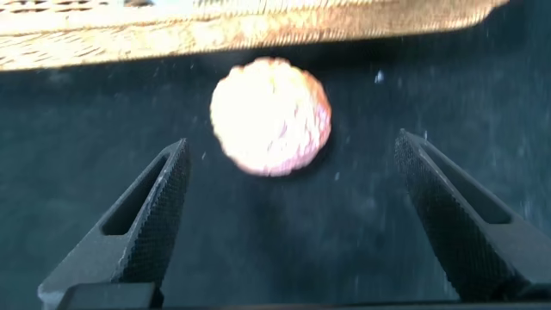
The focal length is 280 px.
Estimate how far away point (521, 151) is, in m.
0.211
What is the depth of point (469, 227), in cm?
7.7
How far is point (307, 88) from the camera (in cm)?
16.4
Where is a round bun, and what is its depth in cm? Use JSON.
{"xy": [270, 116], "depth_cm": 15.8}
